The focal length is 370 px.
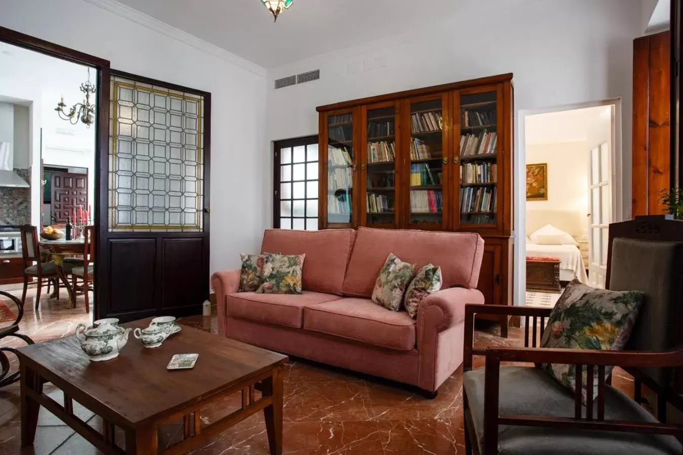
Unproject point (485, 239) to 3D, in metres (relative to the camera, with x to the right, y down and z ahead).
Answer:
(1.25, 0.10, 3.23)

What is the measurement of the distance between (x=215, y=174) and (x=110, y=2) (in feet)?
6.17

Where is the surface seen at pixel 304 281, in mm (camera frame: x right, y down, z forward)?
(-311, 457, 3164)

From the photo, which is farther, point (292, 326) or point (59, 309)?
point (59, 309)

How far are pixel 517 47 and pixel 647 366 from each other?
10.8ft

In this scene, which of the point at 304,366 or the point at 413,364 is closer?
the point at 413,364

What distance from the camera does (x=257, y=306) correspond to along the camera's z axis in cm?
276

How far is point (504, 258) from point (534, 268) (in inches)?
109

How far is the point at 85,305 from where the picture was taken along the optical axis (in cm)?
432

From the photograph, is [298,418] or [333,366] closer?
[298,418]

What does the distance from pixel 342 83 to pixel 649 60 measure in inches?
114

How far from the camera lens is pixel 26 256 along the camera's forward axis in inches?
171

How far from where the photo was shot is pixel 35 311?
4.13 meters

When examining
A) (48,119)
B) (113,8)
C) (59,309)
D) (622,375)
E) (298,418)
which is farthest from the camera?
(48,119)

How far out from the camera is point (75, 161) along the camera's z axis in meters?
7.10

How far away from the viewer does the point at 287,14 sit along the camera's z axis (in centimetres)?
368

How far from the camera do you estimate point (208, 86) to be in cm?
441

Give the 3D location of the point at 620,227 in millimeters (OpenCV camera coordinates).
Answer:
(1157, -1, 1551)

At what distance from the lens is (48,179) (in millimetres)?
7164

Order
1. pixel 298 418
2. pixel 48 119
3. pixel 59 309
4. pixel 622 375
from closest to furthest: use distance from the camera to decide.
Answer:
pixel 298 418 < pixel 622 375 < pixel 59 309 < pixel 48 119

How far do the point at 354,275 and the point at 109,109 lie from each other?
2770mm

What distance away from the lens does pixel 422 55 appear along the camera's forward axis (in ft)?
12.9

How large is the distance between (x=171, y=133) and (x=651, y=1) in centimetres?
438
